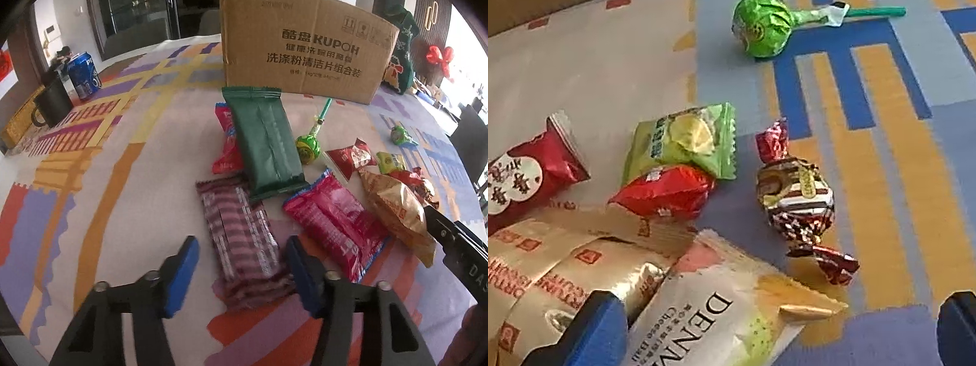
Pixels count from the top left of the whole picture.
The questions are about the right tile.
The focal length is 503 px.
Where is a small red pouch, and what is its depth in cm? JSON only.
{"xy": [661, 193], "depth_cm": 13.8}
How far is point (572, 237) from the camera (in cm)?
13.2
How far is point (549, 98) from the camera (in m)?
0.209
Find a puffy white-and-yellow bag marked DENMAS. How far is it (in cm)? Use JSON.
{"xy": [710, 356], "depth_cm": 10.6}
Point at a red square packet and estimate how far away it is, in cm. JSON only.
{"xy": [523, 185], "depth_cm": 16.0}
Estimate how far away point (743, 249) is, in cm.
15.3
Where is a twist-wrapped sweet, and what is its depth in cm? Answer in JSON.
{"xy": [800, 205], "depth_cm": 14.1}
